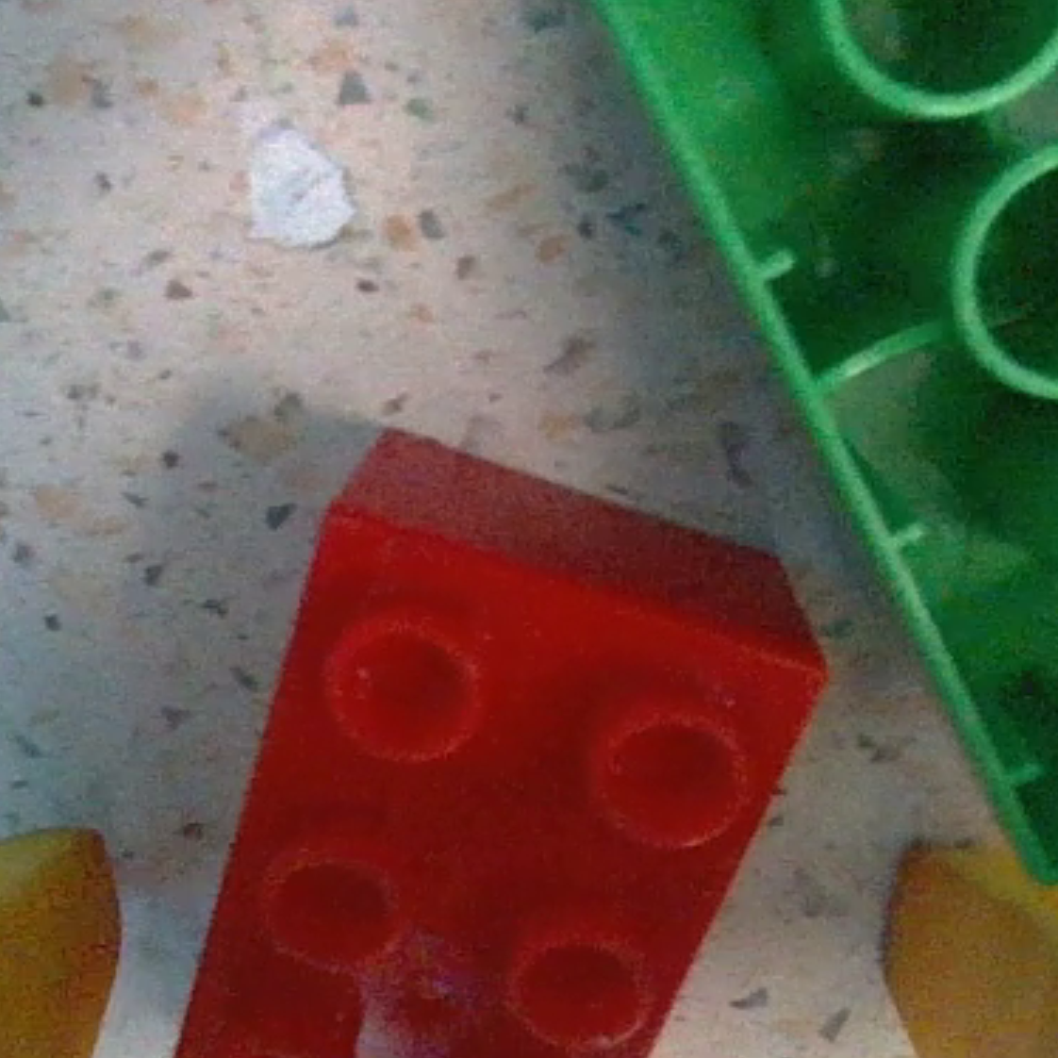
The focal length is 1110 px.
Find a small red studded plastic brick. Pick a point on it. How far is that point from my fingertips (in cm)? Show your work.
Where the fingertips would meet: at (504, 892), depth ≈ 9.3 cm
Small red studded plastic brick: at (550, 688), depth ≈ 6.6 cm
Ahead = object depth - fingertip depth = 6.6 - 9.3 = -2.7 cm
Right of the fingertips ≈ 0.2 cm
Down from the fingertips ≈ -2.2 cm
Straight-line distance = sqrt(ahead^2 + right^2 + down^2) = sqrt((-2.7)^2 + 0.2^2 + (-2.2)^2) = 3.5 cm
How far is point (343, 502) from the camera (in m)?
0.067
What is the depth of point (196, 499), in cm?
8.5
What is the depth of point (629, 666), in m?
0.066
